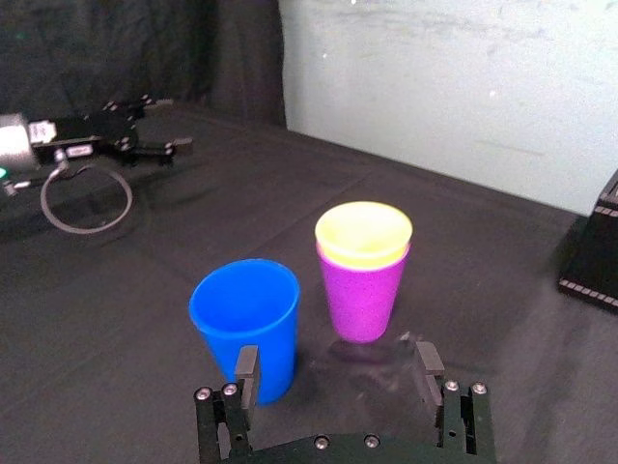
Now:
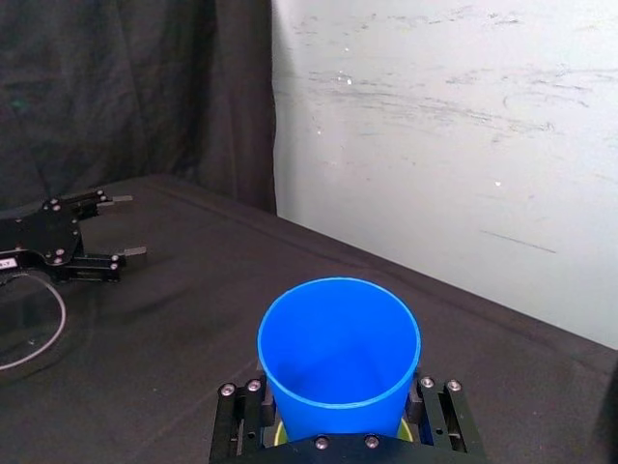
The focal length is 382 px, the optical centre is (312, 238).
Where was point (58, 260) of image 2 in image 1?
[125, 146]
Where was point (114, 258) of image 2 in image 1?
[167, 146]
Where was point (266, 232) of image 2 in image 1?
[282, 142]
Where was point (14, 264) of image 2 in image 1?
[90, 150]
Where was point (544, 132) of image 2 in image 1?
[535, 39]
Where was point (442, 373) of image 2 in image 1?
[435, 231]
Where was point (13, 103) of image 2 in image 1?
[39, 30]
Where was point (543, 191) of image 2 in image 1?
[532, 98]
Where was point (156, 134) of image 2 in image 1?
[171, 61]
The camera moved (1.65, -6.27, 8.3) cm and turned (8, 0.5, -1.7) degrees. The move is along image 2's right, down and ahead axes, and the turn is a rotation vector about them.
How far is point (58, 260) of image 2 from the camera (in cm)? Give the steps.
Same point in image 1: (125, 146)
Lens distortion: small
With the camera's turn undone = (125, 146) rotated by (-8, -0.5, 1.7) degrees = (127, 195)
Disparity in x = 127 - 58 = 69 px
Pixels from centre = 127 - 312 = -185 px
Depth = (focal length * move right - pixels from centre * move ahead) / disparity = (382 * 1.65 - (-185) * 8.3) / 69 = (630.3 - (-1535.5)) / 69 = 2165.8 / 69 = 31.4 cm
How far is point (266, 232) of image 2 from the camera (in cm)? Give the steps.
Same point in image 1: (282, 142)
Lens distortion: small
With the camera's turn undone = (282, 142) rotated by (-8, -0.5, 1.7) degrees = (281, 196)
Disparity in y = 196 - 232 = -36 px
Pixels from centre = 196 - 238 = -42 px
Depth = (focal length * move down - pixels from centre * move ahead) / disparity = (382 * (-6.27) - (-42) * 8.3) / (-36) = (-2395.14 - (-348.6)) / (-36) = -2046.54 / (-36) = 56.8 cm
